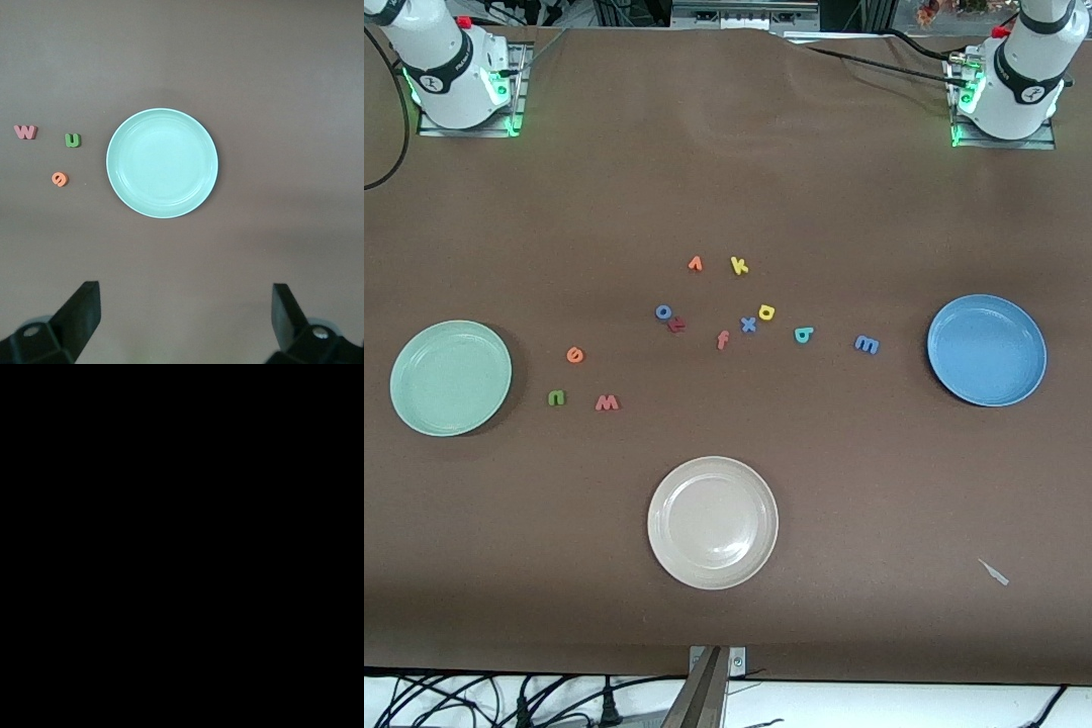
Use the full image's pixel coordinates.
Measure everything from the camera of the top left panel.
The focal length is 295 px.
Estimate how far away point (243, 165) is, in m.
0.553
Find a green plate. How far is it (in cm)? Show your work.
Location: (162, 162)
Edge pixels: (105, 163), (217, 163)
Size in pixels = 217 - 105 = 112 px
Physical size ≈ 20.0 cm
Distance = focal length * physical size / size in pixels = 295 * 20.0 / 112 = 52.7 cm
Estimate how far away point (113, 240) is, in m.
0.579
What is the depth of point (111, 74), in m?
0.515
